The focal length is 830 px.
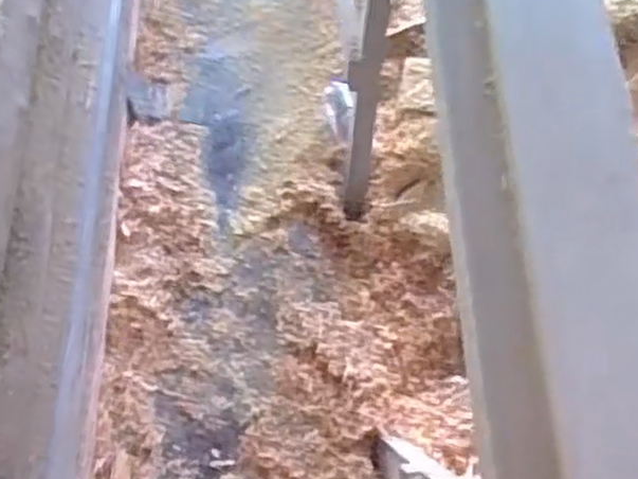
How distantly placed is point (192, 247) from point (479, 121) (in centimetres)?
90.0

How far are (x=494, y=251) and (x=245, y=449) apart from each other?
2.703 feet

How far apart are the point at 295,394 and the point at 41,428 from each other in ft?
1.575

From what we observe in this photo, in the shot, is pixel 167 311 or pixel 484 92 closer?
pixel 484 92

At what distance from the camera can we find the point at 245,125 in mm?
1704

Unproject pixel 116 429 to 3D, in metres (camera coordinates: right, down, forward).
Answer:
(-0.338, 0.317, 1.343)

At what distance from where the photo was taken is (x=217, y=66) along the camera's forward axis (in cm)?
176.2

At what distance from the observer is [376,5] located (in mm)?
1384

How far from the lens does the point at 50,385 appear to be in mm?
1116

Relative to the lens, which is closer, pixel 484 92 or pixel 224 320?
pixel 484 92

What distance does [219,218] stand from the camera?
1.587 metres

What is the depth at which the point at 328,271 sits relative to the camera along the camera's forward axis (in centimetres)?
154.7

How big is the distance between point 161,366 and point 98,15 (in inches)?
24.42

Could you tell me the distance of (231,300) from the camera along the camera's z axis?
1497mm

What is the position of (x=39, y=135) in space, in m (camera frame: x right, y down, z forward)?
(-0.434, -0.162, 1.262)

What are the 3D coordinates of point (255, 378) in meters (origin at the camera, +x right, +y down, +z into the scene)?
(-0.112, 0.244, 1.431)

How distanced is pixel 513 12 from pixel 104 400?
36.89 inches

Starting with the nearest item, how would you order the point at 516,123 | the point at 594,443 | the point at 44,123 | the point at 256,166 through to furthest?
the point at 594,443
the point at 516,123
the point at 44,123
the point at 256,166

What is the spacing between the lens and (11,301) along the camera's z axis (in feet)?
3.617

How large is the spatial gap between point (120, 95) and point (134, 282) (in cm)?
41.1

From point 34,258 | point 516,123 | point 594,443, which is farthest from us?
point 34,258

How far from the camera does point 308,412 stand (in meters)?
1.406

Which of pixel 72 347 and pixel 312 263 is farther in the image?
pixel 312 263
